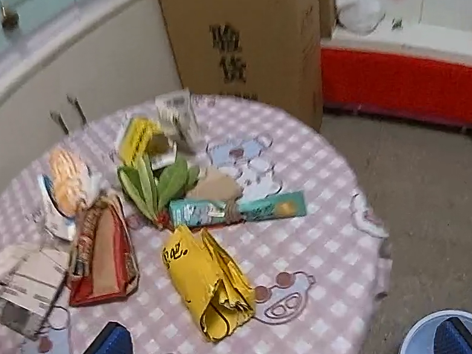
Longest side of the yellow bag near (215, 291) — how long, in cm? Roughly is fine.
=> 10 cm, roughly.
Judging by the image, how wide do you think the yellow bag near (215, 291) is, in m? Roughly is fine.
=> It's about 0.06 m across.
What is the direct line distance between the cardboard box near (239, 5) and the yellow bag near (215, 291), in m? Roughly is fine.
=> Just about 0.97 m.
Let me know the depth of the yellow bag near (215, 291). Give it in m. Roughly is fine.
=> Estimated at 0.28 m.
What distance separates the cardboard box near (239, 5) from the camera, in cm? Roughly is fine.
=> 97 cm, roughly.
